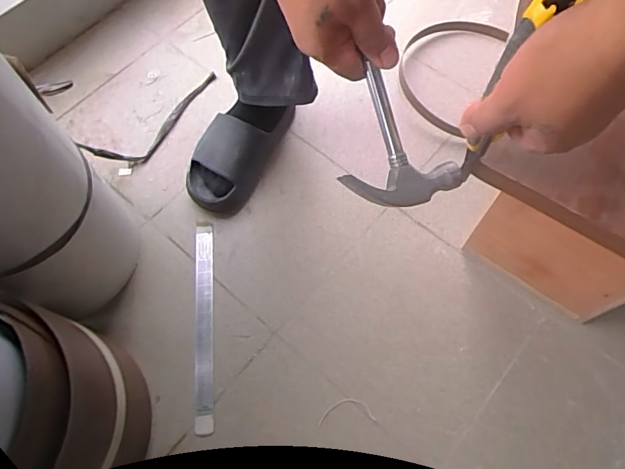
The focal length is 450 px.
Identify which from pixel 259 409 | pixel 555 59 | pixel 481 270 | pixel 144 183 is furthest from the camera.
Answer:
pixel 144 183

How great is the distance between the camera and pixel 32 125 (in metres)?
0.488

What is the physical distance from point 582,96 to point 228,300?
59.3cm

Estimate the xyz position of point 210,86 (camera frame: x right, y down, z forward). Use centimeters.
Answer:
(-20.1, -29.2, 89.0)

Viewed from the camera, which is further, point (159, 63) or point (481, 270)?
point (159, 63)

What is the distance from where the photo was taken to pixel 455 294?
2.369 ft

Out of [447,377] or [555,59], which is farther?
[447,377]

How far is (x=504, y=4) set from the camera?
960 mm

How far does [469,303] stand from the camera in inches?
28.10

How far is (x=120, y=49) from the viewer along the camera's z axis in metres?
0.903

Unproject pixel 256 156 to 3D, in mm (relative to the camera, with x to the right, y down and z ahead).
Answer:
(-98, -136, 783)

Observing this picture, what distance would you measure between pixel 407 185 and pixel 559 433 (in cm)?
49.9

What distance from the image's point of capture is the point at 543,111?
0.250m

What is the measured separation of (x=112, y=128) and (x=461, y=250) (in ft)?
2.223

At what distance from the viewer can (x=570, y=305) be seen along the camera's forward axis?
2.161 feet

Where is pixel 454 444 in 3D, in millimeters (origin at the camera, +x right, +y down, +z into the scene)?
(200, 296, 632)

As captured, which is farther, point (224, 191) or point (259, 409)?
point (224, 191)

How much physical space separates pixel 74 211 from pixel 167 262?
21.8 cm

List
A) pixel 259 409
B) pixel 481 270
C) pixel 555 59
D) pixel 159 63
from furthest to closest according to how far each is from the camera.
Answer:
pixel 159 63
pixel 481 270
pixel 259 409
pixel 555 59

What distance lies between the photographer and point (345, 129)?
0.862 metres

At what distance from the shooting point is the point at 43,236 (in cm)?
52.7

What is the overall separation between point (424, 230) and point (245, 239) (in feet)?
1.000

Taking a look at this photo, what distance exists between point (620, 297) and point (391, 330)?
31.1 centimetres
